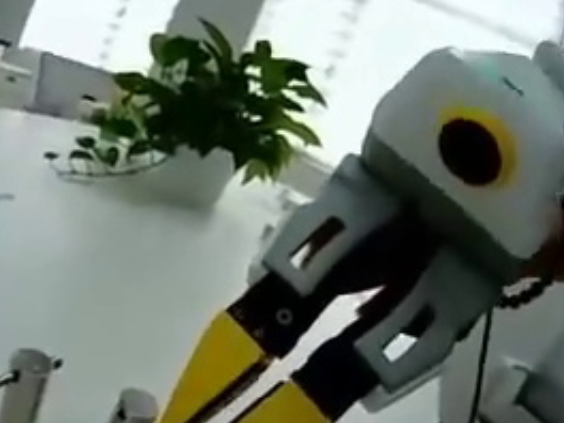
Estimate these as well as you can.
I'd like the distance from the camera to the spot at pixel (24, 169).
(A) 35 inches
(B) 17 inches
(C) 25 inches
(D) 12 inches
C
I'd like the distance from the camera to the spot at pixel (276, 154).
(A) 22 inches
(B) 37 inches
B
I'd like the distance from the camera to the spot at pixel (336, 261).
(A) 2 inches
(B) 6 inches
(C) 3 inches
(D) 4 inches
B
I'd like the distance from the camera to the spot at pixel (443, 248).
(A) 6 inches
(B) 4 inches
A
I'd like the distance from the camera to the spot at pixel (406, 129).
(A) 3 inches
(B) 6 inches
B
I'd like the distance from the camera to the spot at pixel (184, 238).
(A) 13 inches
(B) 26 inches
B
